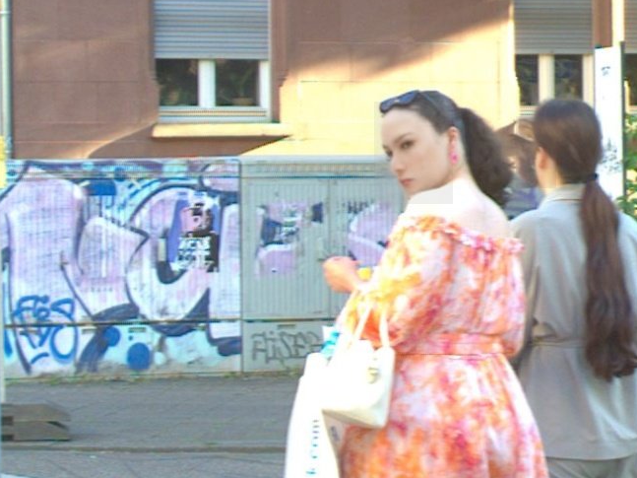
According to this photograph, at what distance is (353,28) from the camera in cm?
3026

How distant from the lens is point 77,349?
24.8 meters

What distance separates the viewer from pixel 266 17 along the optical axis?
3019 centimetres

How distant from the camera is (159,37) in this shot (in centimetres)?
2950

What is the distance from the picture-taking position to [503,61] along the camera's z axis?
30897mm

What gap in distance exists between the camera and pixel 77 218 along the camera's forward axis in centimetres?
2475

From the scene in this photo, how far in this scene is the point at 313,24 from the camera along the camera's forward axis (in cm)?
3016

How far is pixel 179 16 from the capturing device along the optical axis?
29.7 metres

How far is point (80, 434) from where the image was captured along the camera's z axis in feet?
68.5
